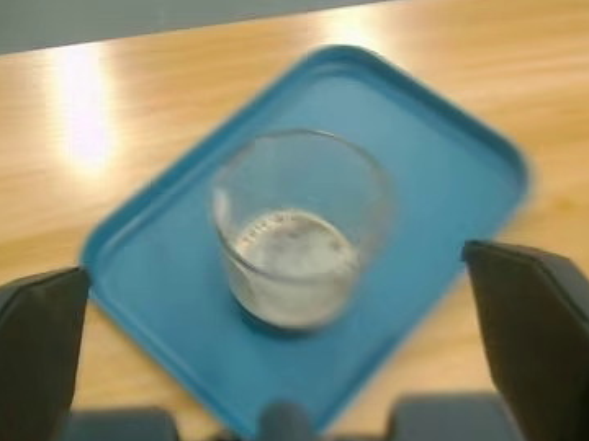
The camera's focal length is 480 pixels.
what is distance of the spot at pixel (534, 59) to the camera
About 36.9 centimetres
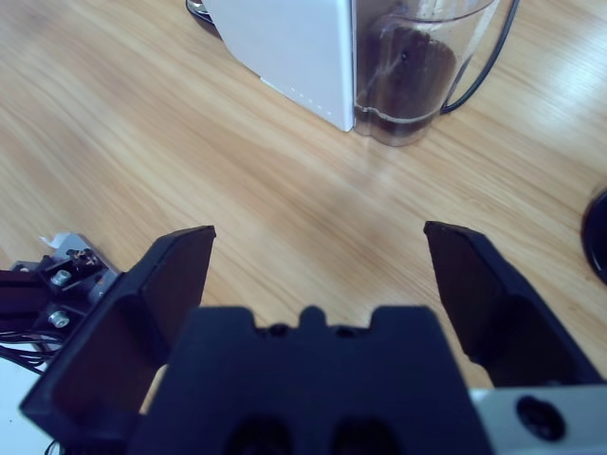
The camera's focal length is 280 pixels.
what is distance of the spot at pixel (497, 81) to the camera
About 27.9 centimetres
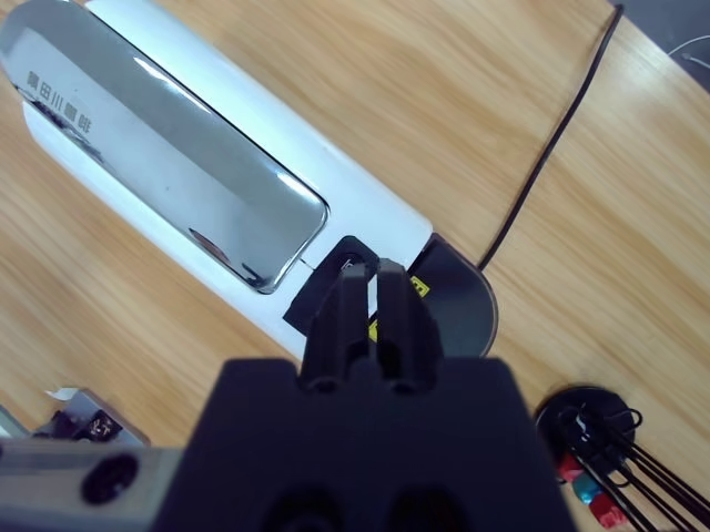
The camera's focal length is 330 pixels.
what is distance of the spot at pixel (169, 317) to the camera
About 37.1 centimetres
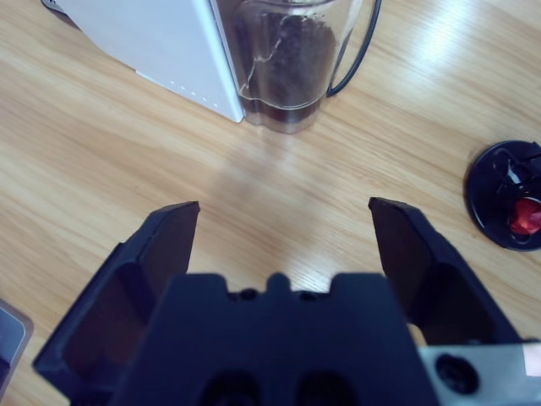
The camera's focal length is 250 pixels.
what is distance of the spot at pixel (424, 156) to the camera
About 25.0 centimetres
